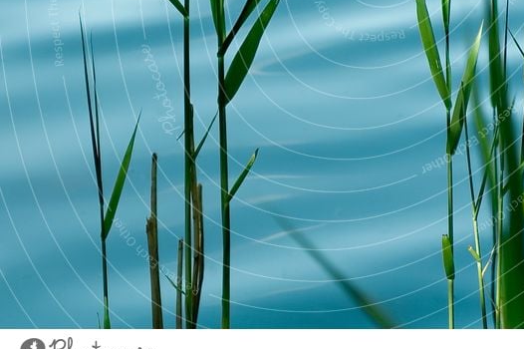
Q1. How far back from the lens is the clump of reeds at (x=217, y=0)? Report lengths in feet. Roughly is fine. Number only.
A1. 6

